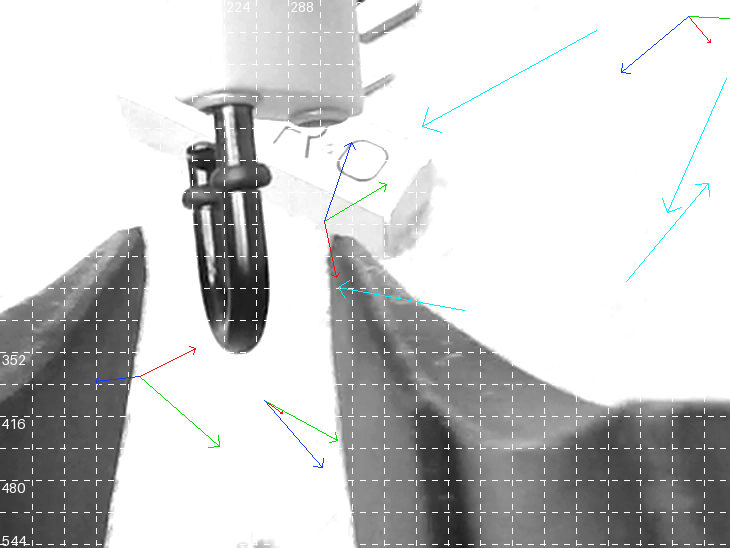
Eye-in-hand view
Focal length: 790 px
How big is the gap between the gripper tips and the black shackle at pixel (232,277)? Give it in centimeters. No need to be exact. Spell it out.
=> Two centimetres.
